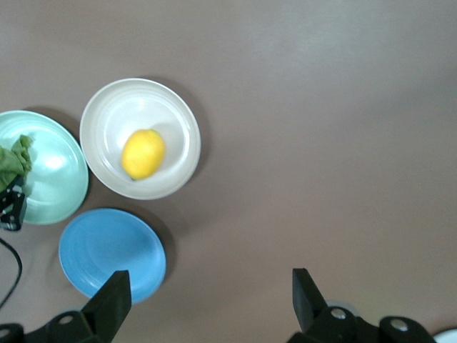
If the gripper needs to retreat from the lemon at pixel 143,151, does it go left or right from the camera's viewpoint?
right
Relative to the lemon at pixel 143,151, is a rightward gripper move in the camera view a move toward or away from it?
away from
